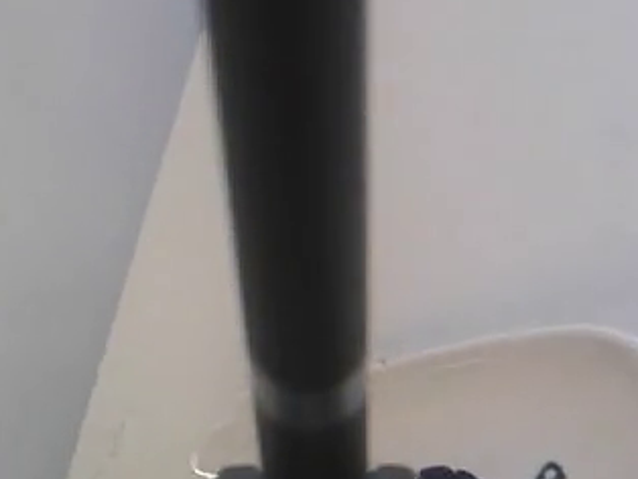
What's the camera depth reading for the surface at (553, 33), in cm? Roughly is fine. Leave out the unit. 31
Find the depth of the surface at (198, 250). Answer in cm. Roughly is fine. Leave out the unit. 46
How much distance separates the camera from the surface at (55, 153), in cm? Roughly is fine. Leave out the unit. 53
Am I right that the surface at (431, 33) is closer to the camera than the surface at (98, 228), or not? Yes.
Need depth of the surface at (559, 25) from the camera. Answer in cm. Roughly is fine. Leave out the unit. 31
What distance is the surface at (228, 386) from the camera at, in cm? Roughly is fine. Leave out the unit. 43
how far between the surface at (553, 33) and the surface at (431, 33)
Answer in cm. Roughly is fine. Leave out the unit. 5
